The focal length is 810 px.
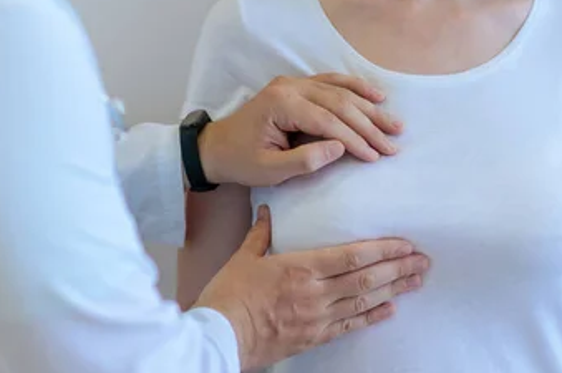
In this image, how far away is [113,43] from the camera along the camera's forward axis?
4.12 feet

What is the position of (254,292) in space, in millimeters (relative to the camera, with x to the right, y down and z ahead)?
(-27, 109, 836)

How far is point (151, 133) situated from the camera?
1066 millimetres

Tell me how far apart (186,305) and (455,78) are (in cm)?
46

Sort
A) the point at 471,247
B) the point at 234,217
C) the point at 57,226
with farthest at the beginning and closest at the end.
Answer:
the point at 234,217 > the point at 471,247 > the point at 57,226

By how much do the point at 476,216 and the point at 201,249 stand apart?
0.37m

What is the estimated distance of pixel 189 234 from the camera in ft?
3.64

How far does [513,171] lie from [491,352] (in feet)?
0.69

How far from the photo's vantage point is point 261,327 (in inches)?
32.0

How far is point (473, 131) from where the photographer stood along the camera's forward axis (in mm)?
965

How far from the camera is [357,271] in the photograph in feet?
2.95

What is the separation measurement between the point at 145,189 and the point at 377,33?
0.36 metres

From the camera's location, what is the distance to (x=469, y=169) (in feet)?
3.11

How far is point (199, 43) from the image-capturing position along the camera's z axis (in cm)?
110

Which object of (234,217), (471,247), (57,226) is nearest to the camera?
(57,226)

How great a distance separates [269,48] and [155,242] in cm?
34

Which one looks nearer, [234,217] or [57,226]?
[57,226]

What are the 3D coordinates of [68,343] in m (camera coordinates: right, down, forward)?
(-0.14, 0.10, 0.52)

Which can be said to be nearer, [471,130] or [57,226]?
[57,226]

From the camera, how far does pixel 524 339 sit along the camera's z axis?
967mm

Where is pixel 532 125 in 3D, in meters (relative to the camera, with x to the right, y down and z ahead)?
(0.29, -0.07, 0.97)

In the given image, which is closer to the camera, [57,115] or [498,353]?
[57,115]

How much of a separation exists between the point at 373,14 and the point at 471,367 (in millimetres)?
456
